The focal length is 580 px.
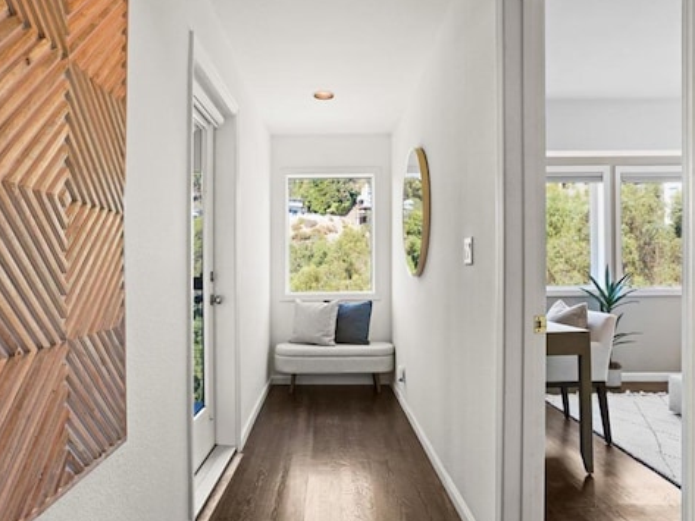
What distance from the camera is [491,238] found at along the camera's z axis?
218 cm

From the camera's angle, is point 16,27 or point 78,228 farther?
point 78,228

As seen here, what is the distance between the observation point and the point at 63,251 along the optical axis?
47.7 inches

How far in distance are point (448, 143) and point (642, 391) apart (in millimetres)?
3575

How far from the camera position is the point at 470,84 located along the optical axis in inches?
99.3

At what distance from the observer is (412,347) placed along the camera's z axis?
4.29 metres

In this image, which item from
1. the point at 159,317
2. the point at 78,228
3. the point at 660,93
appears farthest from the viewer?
the point at 660,93

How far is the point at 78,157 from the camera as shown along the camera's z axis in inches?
50.7

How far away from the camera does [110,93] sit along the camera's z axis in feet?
4.87

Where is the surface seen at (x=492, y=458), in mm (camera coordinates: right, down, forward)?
(537, 736, 2150)

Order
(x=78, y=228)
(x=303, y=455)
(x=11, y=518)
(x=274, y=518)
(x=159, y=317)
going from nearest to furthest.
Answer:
(x=11, y=518), (x=78, y=228), (x=159, y=317), (x=274, y=518), (x=303, y=455)

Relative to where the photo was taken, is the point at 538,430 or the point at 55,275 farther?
the point at 538,430

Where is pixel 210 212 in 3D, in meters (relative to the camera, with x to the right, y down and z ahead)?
(-0.86, -0.30, 3.59)

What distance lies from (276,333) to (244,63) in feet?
9.03

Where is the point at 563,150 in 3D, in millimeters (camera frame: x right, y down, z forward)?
(1990, -1014, 5501)

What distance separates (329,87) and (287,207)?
1.73 metres

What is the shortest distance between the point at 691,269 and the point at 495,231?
115 cm

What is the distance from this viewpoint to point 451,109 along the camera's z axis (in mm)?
2917

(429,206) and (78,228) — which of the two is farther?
(429,206)

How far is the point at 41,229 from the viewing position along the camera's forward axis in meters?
1.12

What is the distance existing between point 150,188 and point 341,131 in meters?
3.81

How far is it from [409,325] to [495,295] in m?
2.38

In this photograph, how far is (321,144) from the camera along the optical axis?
5.65 metres
